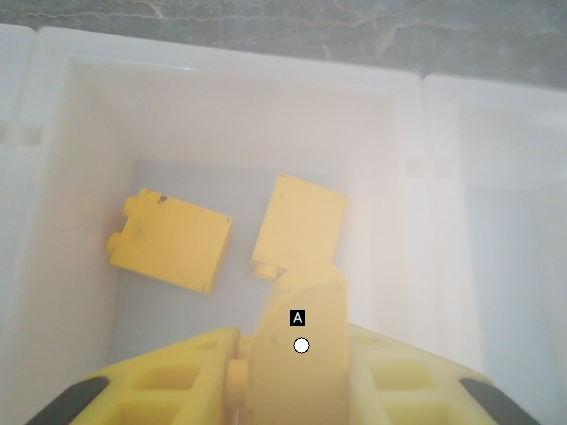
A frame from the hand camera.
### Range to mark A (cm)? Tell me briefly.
6.5 cm, roughly.

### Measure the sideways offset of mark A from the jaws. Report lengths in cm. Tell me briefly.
0.3 cm right, roughly.

